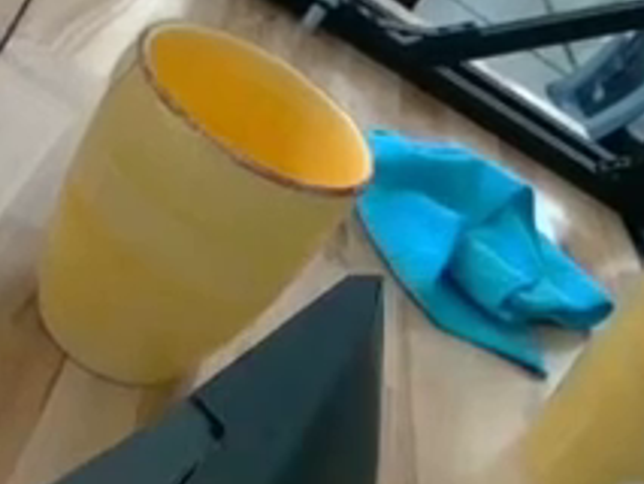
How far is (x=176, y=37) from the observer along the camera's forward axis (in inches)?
12.93

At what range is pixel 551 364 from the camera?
533 millimetres

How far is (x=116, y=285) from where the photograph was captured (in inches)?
12.87

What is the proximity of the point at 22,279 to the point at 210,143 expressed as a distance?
4.46 inches

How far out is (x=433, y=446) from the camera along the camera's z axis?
1.377ft

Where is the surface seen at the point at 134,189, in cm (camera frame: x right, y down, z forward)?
(-5.6, -1.7, 30.7)

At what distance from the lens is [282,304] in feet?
1.456

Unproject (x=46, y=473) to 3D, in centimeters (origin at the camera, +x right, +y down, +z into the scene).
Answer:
(-8.0, 6.8, 31.1)

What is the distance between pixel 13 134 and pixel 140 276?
5.68 inches

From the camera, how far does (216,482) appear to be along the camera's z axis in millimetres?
65

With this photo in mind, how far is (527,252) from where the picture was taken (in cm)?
56.3

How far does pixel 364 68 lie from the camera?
29.18 inches

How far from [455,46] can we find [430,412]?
407mm

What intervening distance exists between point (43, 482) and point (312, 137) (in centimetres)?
14.0

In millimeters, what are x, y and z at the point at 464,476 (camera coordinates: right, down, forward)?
(61, 97, 414)

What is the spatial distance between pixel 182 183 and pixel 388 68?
1.626ft

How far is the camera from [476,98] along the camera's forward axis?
0.779 meters
